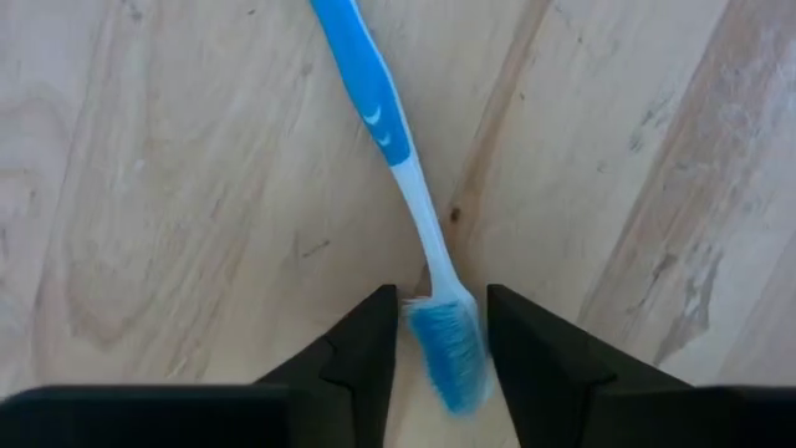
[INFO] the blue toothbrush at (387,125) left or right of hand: left
